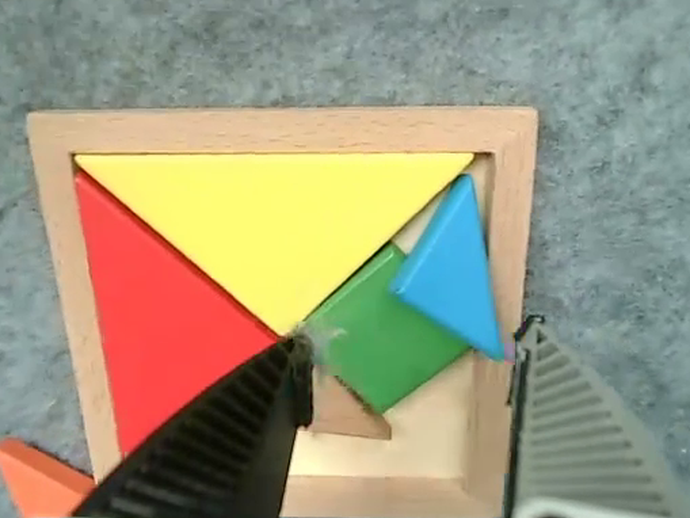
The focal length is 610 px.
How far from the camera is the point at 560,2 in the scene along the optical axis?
0.142 meters

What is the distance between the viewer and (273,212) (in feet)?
0.497

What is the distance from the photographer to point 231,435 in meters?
0.099

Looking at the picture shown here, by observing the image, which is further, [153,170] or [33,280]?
[33,280]

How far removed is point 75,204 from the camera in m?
0.153

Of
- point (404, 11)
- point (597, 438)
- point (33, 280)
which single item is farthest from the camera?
point (33, 280)

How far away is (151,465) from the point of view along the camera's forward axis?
0.088 m

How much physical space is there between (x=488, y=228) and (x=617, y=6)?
0.058 meters

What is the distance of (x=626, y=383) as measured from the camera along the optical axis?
0.177 metres

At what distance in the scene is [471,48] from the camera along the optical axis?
5.73 inches

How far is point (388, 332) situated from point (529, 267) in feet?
0.137

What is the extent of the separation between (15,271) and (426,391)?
12.0 cm

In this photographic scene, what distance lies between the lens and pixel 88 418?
0.175 meters

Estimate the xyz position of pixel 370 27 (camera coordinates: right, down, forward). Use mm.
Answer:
(6, -55, 145)

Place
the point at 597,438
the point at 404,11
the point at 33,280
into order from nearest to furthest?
the point at 597,438
the point at 404,11
the point at 33,280

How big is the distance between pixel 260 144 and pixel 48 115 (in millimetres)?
51

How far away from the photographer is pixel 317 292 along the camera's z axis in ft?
0.520

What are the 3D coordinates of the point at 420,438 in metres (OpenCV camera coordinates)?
(0.023, 0.053, 0.183)

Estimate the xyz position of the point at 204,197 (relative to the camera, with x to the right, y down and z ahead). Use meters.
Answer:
(-0.035, -0.015, 0.150)

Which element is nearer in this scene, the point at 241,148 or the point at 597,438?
the point at 597,438

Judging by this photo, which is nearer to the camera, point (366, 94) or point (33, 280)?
point (366, 94)

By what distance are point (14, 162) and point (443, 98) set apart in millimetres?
111

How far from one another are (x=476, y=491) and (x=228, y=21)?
0.146 metres
